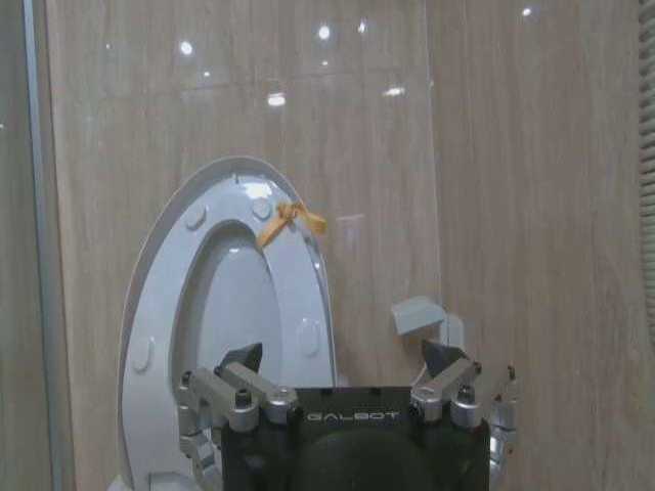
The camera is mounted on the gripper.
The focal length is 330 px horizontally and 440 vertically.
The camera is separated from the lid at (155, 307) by 620 mm.
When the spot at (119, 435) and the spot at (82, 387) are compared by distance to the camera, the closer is the spot at (119, 435).
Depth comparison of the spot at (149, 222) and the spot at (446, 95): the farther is the spot at (149, 222).
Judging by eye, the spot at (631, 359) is 324 mm from the camera.
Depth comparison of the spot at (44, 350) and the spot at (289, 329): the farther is the spot at (44, 350).
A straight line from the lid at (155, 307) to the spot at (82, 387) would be 528 mm long.
